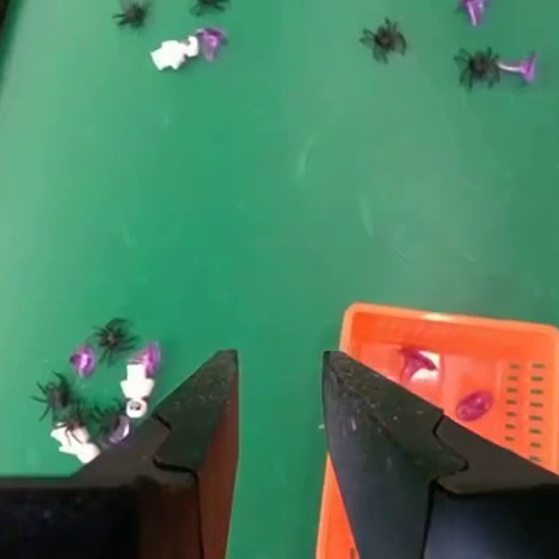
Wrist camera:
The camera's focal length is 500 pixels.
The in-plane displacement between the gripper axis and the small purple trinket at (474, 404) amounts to 13.6 centimeters right and 11.9 centimeters down.
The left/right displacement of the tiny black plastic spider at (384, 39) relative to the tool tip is 9.8 centimeters right.
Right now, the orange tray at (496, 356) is 24.6 centimeters from the gripper tips.
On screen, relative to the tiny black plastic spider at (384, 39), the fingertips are lower.
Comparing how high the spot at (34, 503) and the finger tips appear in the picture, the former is lower.
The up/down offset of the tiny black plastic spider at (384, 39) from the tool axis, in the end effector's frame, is 9.9 centimeters up.
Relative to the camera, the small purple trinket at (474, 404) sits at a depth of 30.8 centimeters.
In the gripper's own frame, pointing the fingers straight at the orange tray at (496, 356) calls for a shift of 14.8 centimeters right and 9.0 centimeters down.
